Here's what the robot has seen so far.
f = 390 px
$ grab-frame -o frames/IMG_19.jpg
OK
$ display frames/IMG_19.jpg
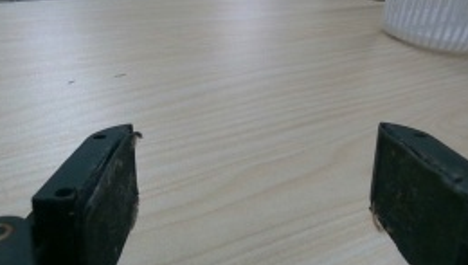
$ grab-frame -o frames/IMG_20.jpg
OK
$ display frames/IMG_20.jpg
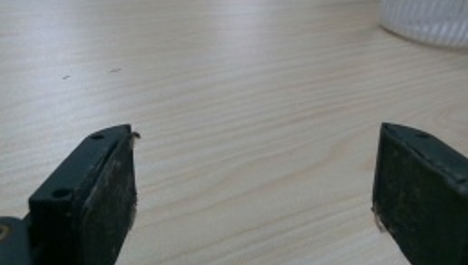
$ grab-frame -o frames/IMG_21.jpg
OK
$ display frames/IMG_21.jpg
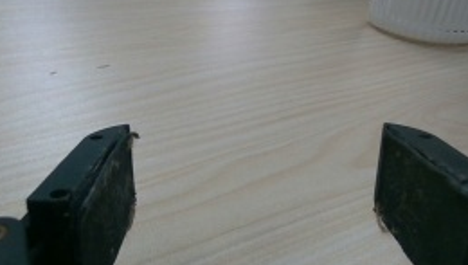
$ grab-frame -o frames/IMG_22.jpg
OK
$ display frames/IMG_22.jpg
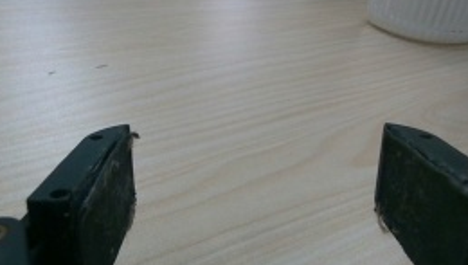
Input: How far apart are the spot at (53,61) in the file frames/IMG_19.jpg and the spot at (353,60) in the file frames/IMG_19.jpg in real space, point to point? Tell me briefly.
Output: ~24.3cm
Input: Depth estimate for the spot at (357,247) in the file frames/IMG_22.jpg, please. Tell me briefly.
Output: 16.5cm or so.
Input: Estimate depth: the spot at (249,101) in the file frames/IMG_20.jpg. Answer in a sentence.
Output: It's roughly 25.5cm from the lens.
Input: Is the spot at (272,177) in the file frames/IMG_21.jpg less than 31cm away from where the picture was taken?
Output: yes
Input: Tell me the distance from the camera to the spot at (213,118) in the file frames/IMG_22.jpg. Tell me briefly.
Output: Roughly 23.3cm.
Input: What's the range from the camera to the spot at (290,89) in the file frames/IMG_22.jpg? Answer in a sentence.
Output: It's about 27.2cm away.
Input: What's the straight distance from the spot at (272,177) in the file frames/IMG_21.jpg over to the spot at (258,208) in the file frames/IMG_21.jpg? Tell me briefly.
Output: approx 2.3cm
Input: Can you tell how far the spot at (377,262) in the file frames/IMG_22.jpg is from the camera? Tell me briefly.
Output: Maybe 16.0cm.
